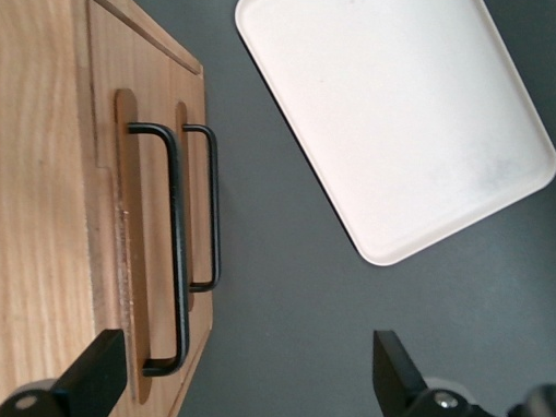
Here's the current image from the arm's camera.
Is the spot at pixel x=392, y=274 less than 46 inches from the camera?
Yep
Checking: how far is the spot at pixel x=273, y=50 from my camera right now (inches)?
20.0
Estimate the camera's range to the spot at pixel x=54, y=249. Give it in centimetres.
21.3
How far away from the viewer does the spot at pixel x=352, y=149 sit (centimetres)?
52.6
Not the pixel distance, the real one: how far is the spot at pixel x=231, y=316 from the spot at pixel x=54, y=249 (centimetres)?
38.1
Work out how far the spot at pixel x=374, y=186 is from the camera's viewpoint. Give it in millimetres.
533
